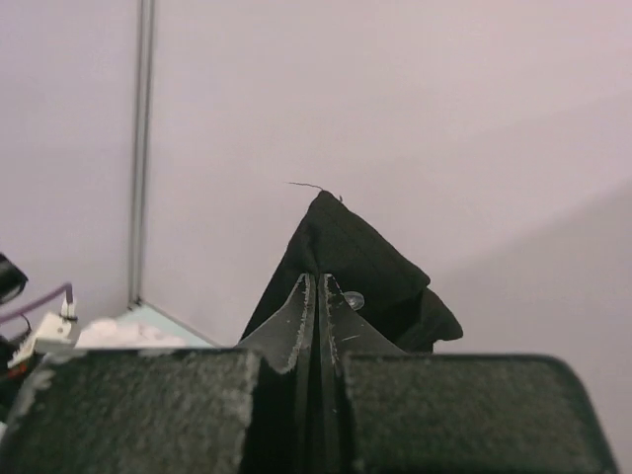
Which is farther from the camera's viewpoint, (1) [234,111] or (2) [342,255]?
(1) [234,111]

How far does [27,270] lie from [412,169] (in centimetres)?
84.3

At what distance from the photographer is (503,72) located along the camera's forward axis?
58.1cm

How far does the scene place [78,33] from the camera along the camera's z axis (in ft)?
2.458

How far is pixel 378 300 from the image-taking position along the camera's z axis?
17.0 centimetres

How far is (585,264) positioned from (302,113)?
54.8cm

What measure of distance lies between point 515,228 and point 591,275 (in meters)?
0.128

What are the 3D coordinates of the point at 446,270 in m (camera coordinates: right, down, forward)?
(0.226, 0.054, 0.692)

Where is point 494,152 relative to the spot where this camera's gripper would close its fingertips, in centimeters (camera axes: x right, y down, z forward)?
(27.8, -15.6, 46.3)

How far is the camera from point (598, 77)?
1.741 feet

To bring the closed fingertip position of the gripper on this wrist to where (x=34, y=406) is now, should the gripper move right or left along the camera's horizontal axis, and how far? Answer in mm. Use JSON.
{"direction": "left", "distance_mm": 23}

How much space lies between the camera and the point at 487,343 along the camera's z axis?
68.8cm

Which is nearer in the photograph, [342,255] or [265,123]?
[342,255]

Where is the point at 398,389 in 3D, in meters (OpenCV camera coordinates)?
(0.007, 0.013, 0.033)

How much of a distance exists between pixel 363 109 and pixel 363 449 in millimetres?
709

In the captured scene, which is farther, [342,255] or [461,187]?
[461,187]

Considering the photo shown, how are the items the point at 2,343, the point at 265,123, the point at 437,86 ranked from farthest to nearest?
the point at 265,123
the point at 437,86
the point at 2,343

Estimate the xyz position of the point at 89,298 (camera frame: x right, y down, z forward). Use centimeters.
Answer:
(-61.0, 15.6, 101.0)

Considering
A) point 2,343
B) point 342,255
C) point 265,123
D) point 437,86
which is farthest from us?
point 265,123

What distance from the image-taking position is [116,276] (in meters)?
1.061

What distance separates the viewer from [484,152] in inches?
24.38

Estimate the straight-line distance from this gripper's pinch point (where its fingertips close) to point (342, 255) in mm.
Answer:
18

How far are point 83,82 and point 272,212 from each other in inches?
18.65

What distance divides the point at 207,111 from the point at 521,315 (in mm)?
746

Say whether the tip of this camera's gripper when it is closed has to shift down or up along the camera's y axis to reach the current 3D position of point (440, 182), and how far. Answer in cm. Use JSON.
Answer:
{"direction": "up", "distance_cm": 11.5}

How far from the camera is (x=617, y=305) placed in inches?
23.00

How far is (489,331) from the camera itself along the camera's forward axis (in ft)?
2.238
